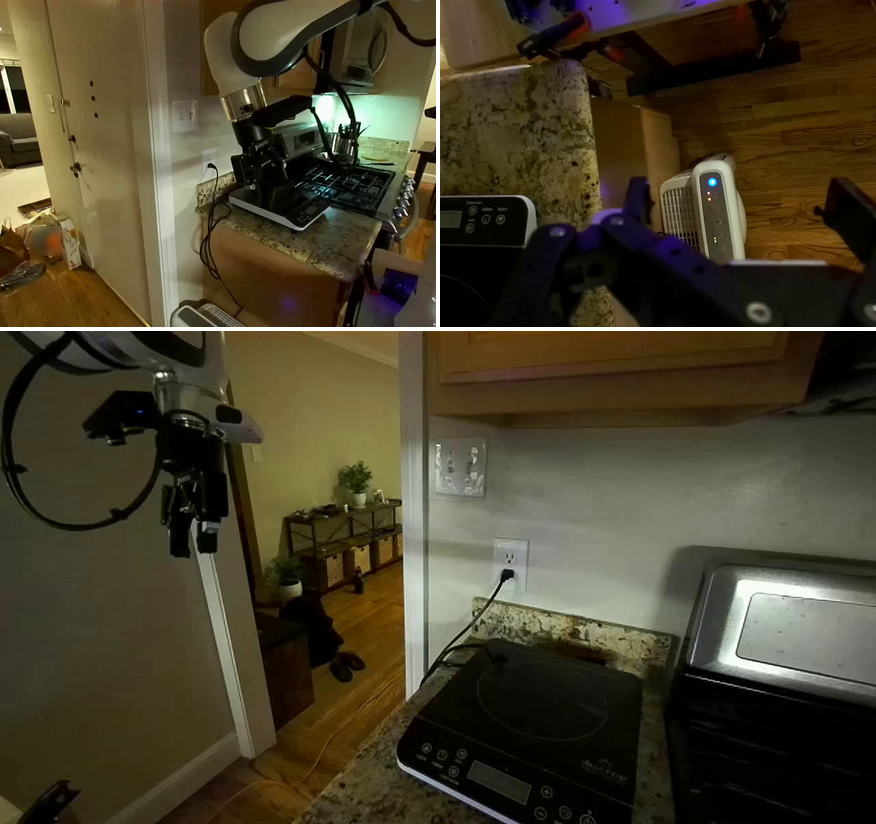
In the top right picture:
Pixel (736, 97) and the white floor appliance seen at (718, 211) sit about 51.8 centimetres from each other.
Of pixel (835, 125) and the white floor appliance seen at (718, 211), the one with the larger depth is pixel (835, 125).
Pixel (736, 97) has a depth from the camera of 126.5 centimetres.
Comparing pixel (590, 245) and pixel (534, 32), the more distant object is pixel (534, 32).
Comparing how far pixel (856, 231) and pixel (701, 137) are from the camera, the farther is pixel (701, 137).
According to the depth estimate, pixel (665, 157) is 120.1 centimetres from the camera.
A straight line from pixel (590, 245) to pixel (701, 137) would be 122.7 centimetres long.
